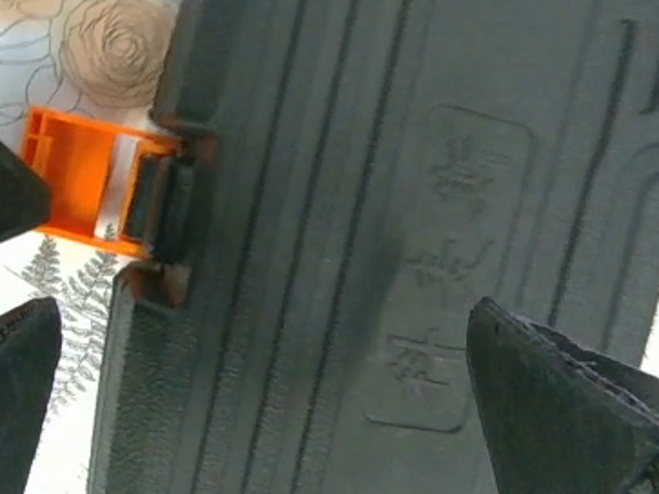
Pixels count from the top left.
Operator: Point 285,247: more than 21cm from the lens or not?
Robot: no
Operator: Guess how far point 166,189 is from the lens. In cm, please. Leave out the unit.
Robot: 16.3
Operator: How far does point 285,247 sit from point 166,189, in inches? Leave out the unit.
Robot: 1.2
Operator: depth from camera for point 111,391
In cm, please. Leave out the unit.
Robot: 16.1
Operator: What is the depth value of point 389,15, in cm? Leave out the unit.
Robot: 16.4
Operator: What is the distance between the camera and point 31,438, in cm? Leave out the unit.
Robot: 12.8
